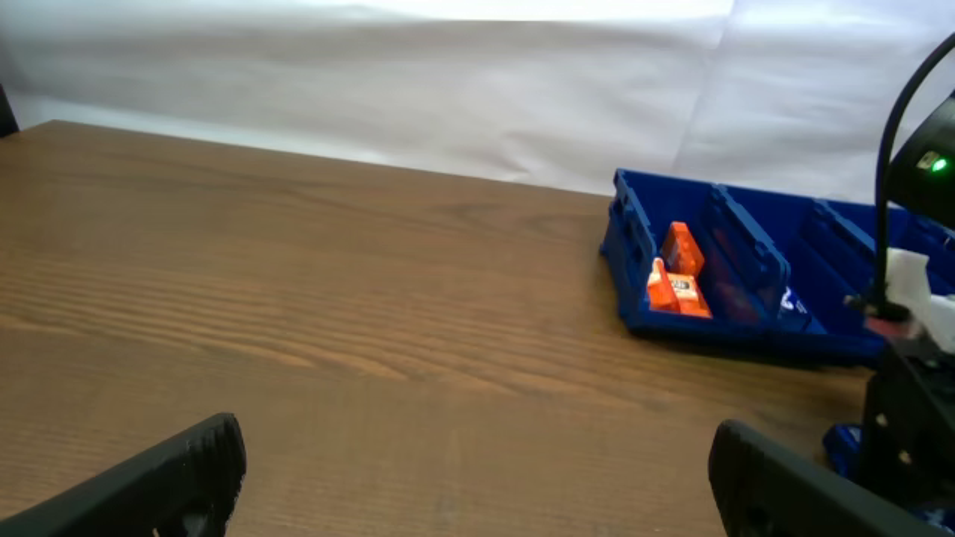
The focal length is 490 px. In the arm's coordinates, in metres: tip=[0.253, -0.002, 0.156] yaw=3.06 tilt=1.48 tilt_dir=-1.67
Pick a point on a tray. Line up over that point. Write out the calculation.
Tray: pixel (776, 284)
Going straight down, the gripper lands: below the image
Error right in the image ≈ 0.226 m
Error up in the image ≈ 0.245 m
Image right, in the arm's axes = (cos(yaw), sin(yaw)) = (cos(3.06), sin(3.06)) = (-0.997, 0.082)
Image up, in the arm's axes = (-sin(yaw), cos(yaw)) = (-0.082, -0.997)
Move = error right × image right + error up × image up = 0.226 × (-0.997, 0.082) + 0.245 × (-0.082, -0.997) = (-0.245, -0.226) m
New position = tip + move = (0.253, -0.002) + (-0.245, -0.226) = (0.008, -0.228) m
Distance to move = √((-0.245)² + (-0.226)²) = 0.333 m
Lined up already (within 0.02 m)? 0.333 ≥ 0.02, so no
